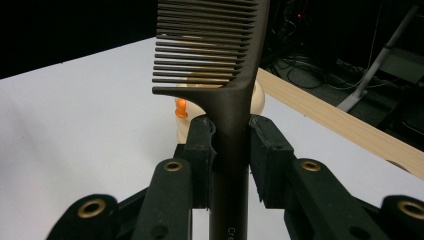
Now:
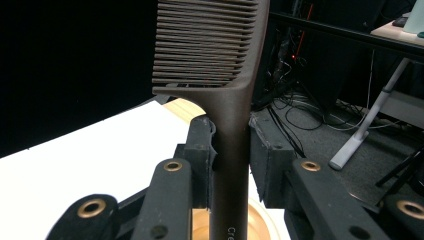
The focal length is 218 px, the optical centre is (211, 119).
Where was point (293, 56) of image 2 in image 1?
[299, 15]
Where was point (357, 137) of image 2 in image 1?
[355, 95]
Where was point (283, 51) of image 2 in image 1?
[289, 9]
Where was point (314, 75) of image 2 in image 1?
[318, 34]
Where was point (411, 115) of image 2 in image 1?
[409, 71]
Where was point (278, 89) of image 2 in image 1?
[281, 50]
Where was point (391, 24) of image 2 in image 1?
out of view
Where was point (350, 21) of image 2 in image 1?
out of view
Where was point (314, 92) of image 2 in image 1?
[317, 52]
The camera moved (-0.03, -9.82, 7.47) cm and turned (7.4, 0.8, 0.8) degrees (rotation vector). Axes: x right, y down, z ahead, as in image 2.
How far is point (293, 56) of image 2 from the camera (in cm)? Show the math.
Match in image 1: (299, 15)
Lens distortion: small
Without the rotation = (299, 15) rotated by (-7.4, -0.8, -0.8) degrees = (290, 47)
Shift in y = 47 - 56 = -9 px, too small to triangulate
Depth: about 169.6 cm
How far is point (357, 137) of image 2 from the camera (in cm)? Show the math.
Match in image 1: (355, 95)
Lens distortion: small
Without the rotation = (355, 95) rotated by (-7.4, -0.8, -0.8) degrees = (350, 121)
Shift in y = 121 - 137 = -16 px
Pixels from centre = 121 - 119 = 2 px
Depth = (focal length * move down - pixels from centre * move ahead) / shift = (218 * (-9.82) - 2 * 7.47) / (-16) = (-2140.76 - 14.94) / (-16) = -2155.7 / (-16) = 134.7 cm
